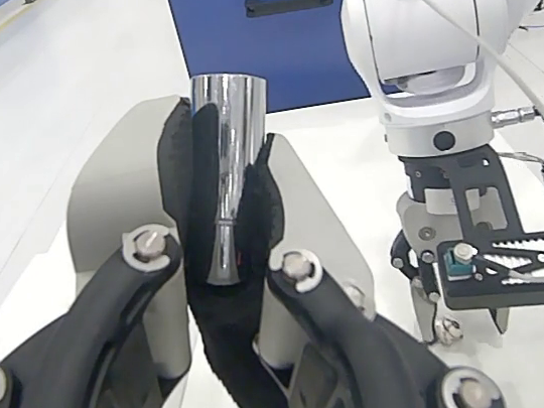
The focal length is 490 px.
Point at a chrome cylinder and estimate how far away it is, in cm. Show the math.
Pixel: (237, 97)
Edge pixels: (229, 74), (229, 284)
Size in pixels = 284 - 74 = 210 px
True size ≈ 4.8 cm
Distance = focal length · true size / size in pixels = 490 · 4.8 / 210 = 11.2 cm
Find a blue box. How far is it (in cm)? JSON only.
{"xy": [259, 4], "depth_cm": 77.3}
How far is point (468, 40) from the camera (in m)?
0.31
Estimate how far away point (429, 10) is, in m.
0.30
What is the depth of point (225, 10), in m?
0.81
